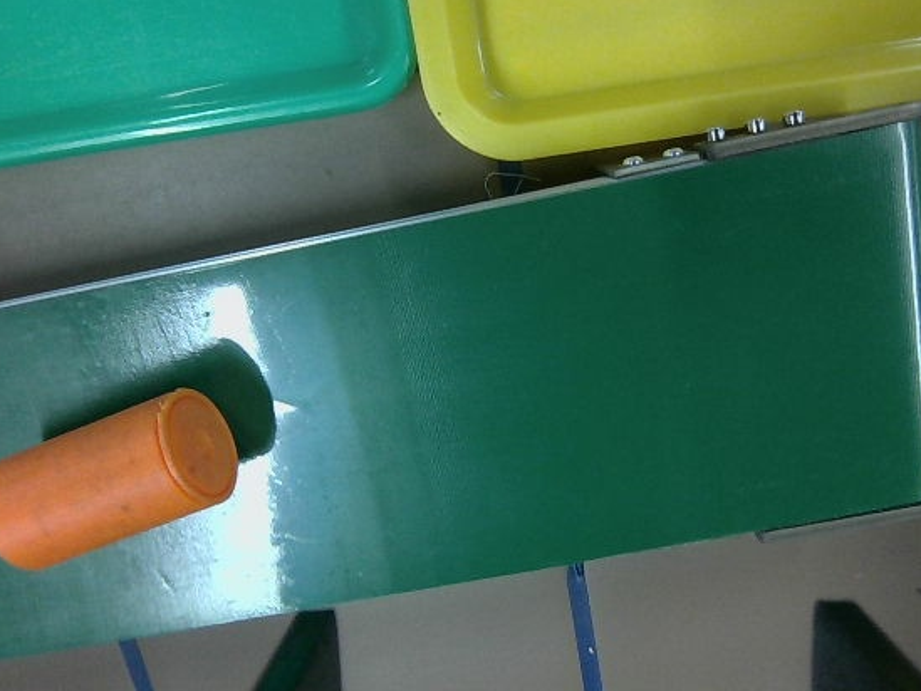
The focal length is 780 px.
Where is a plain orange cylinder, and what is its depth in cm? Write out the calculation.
Position in the image: (153, 463)
Edge pixels: (85, 426), (127, 536)
Apparent size = √((127 - 85)² + (536 - 426)²) = 118 px
Actual size ≈ 4.4 cm
Depth = focal length · actual size / apparent size = 780 · 4.4 / 118 = 29.1 cm
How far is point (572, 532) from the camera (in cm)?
32.1
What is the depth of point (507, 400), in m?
0.31
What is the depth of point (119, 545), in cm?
32.9
